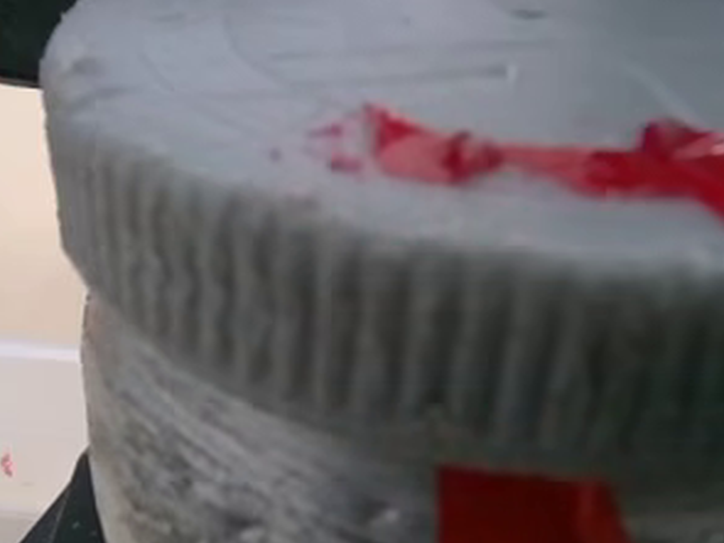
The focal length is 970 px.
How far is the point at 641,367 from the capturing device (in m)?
0.048

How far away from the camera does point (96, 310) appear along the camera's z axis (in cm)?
5.5

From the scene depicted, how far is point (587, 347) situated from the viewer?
4.8 cm

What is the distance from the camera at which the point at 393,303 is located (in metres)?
0.048

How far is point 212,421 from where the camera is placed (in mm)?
51
